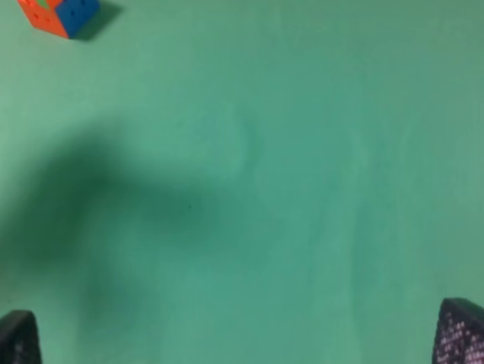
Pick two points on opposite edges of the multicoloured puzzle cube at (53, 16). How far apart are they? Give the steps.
Actual span ≈ 6.9 cm
Edges: (26, 16), (92, 16)
Apparent span = 92 - 26 = 66 px
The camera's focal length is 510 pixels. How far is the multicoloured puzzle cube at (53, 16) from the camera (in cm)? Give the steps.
Distance from the camera = focal length · actual span / apparent span = 510 · 6.9 / 66 = 53.3 cm
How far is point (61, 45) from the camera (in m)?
0.535
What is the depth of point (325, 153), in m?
0.393
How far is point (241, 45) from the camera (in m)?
0.479
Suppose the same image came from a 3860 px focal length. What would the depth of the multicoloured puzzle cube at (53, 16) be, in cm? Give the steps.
Distance from the camera = focal length · actual span / apparent span = 3860 · 6.9 / 66 = 403.5 cm
